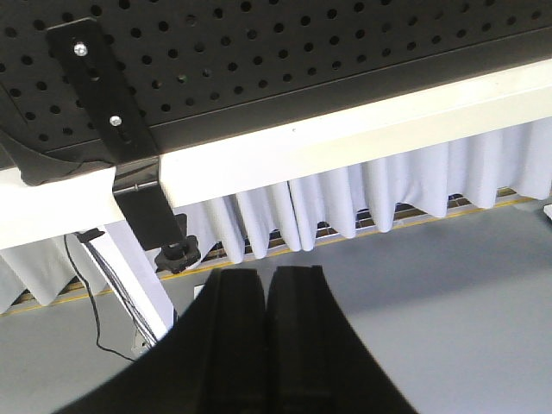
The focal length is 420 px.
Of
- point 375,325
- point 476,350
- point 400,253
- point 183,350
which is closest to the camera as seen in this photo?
point 183,350

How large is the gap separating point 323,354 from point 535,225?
1409 mm

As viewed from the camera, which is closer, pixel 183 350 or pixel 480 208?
pixel 183 350

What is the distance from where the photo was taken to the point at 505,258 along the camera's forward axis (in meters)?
1.187

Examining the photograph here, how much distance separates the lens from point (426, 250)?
4.133ft

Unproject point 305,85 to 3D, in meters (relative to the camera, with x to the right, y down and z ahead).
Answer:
(0.027, -0.069, 0.286)

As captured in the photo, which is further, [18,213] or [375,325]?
[375,325]

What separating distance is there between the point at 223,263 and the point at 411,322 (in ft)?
1.866

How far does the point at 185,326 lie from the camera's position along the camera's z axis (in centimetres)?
8.1

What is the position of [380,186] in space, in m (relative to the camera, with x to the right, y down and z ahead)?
(0.333, -0.006, 1.228)

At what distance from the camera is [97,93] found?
10.49 inches

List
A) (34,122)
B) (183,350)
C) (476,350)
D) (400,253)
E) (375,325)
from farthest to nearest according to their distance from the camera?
(400,253), (375,325), (476,350), (34,122), (183,350)

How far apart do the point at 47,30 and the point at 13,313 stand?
1434 millimetres

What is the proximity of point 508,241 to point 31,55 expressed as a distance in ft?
4.286

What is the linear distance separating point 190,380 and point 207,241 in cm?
130.4

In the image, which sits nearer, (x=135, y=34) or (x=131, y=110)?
(x=135, y=34)

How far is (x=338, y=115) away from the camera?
0.985 feet

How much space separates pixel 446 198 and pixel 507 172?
208mm

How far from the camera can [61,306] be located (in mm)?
1374

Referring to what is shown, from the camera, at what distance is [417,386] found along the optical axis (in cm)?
97.3

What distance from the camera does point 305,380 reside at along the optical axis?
0.230 ft

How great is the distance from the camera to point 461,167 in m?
1.278

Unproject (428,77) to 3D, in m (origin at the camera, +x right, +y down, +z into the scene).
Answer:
(0.112, -0.077, 0.295)
